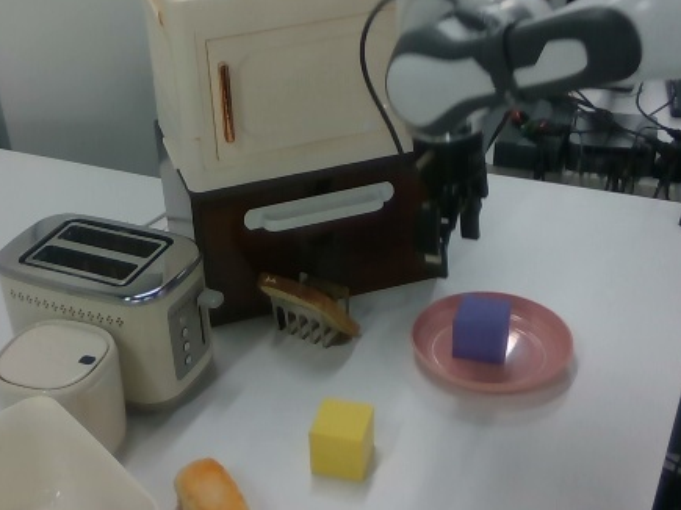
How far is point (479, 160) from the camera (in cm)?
104.1
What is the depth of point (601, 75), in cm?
73.3
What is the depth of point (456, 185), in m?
1.067
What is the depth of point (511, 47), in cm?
77.7
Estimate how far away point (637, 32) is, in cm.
70.7
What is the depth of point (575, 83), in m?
0.751
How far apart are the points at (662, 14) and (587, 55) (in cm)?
5.9
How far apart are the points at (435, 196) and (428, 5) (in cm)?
21.5
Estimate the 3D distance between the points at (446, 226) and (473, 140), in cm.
10.1
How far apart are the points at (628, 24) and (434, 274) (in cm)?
43.2
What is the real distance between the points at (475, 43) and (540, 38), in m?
0.065
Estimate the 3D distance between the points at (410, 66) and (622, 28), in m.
0.197
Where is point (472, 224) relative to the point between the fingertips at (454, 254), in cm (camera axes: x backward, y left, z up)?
-1.8, -2.5, 3.6
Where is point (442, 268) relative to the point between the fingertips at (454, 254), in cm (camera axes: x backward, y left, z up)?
4.3, 2.5, -1.6
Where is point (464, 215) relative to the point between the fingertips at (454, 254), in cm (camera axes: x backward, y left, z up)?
-1.7, -1.5, 4.7
